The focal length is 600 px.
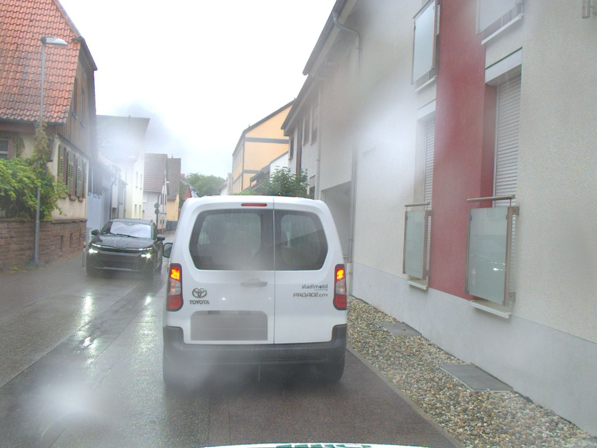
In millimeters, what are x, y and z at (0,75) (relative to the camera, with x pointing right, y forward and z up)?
(-9707, 19475, 4605)

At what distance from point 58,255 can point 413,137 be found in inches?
574

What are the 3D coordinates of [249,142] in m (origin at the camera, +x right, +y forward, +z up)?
(-4.45, 54.14, 6.95)

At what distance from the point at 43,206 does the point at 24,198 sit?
1.19 meters

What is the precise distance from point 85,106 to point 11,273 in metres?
11.0

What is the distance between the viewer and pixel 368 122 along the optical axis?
13.3 m

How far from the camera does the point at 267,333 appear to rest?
545cm

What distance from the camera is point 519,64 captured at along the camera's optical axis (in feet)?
20.3

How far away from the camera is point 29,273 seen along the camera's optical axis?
1615cm

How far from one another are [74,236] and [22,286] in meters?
10.3

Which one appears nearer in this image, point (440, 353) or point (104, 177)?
point (440, 353)

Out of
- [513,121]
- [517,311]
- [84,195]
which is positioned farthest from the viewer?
[84,195]

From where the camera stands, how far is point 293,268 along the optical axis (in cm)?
553

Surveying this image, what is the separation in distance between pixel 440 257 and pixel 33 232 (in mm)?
13253

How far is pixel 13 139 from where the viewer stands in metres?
18.5

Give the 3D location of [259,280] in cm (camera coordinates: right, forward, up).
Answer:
(-35, 544, -49)

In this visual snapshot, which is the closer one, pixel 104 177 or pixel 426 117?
pixel 426 117

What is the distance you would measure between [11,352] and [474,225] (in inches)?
217

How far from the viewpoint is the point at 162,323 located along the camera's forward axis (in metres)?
5.22

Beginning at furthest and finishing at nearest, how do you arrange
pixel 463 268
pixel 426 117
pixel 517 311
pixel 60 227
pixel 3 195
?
pixel 60 227, pixel 3 195, pixel 426 117, pixel 463 268, pixel 517 311

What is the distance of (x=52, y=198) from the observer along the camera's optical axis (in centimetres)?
1795

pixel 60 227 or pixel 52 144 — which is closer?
pixel 52 144

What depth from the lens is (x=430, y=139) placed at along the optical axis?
9435 millimetres
